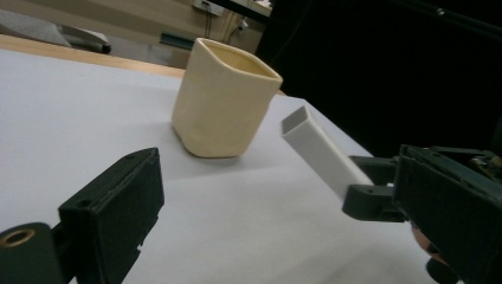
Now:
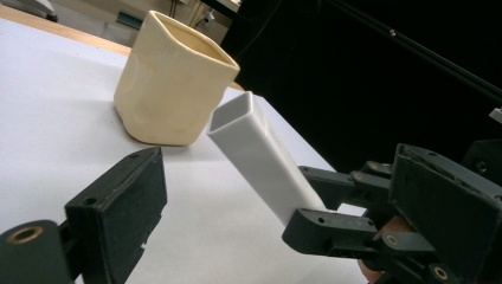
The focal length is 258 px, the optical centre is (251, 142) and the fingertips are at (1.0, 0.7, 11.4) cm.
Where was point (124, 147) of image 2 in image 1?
[184, 162]
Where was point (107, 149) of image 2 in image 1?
[169, 166]
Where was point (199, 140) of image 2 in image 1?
[248, 149]
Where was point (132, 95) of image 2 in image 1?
[188, 116]
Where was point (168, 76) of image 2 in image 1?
[219, 96]
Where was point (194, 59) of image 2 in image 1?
[241, 78]
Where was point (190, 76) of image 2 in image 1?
[238, 94]
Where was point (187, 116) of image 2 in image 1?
[238, 129]
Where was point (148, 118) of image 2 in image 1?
[204, 135]
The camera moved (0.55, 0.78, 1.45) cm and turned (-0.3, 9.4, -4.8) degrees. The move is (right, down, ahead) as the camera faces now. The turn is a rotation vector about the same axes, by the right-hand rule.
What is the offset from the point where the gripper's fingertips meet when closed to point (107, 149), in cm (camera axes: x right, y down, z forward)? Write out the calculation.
Match in image 1: (169, 166)
Lens distortion: small, but the parallax is too slight for a reliable depth
Estimated depth ~ 22.7 cm
Right of the camera ~ -12.8 cm
Down from the camera ~ 0.7 cm
From the fingertips = (right, down, depth) - fingertips = (-12.8, 0.7, 22.7) - (1.0, 0.7, 11.4) = (-13.8, 0.0, 11.3) cm
Between the fingers? no
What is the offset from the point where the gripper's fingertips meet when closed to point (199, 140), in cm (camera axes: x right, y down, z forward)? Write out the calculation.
Match in image 1: (248, 149)
Lens distortion: small
Corrected for the turn = (248, 149) rotated by (0.3, -9.4, 4.8) degrees = (205, 146)
Parallax in x = 205 - 199 = 6 px, too small to triangulate
Estimated depth ~ 33.1 cm
Right of the camera = (x - centre x) * depth / focal length = (199 - 251) * 33.1 / 258 = -6.7 cm
Down from the camera = (y - centre y) * depth / focal length = (140 - 142) * 33.1 / 258 = -0.3 cm
From the fingertips = (right, down, depth) - fingertips = (-6.7, -0.3, 33.1) - (1.0, 0.7, 11.4) = (-7.7, -1.0, 21.7) cm
Between the fingers? no
